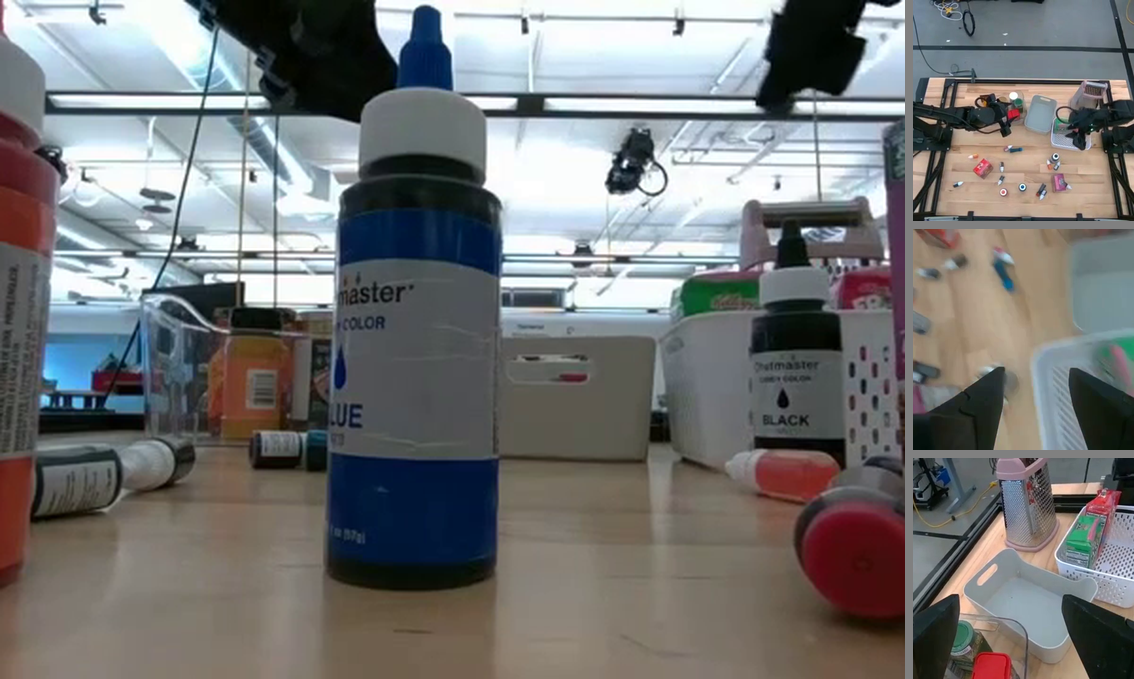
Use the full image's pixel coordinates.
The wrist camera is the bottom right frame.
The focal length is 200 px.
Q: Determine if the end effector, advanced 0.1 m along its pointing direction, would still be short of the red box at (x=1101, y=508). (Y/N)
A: Y
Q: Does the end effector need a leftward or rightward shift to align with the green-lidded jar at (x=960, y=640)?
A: left
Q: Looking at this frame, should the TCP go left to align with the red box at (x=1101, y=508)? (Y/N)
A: N
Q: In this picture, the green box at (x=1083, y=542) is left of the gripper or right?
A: right
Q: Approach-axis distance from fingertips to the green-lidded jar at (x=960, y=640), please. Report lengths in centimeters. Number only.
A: 11
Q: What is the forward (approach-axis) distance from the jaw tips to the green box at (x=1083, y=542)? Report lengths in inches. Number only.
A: 8
